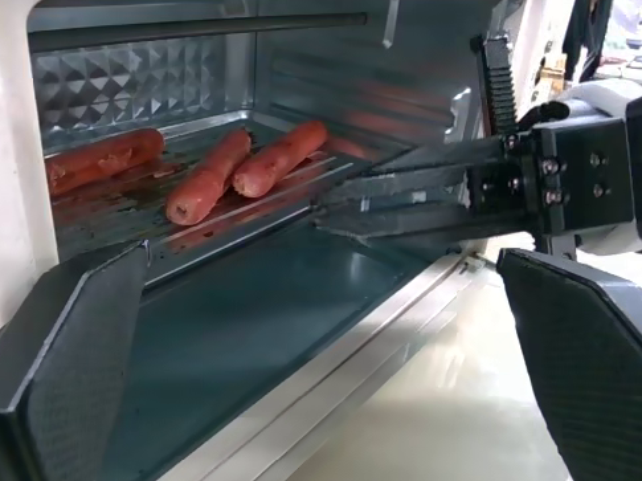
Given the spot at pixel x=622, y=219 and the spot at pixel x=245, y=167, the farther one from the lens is the spot at pixel x=245, y=167.
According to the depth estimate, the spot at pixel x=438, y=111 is 34 cm from the camera.
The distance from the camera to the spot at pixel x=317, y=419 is 21 cm.
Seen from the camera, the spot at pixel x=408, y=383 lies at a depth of 28 cm.
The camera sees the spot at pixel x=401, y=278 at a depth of 32 cm.
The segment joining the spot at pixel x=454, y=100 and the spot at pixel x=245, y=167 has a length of 13 cm.
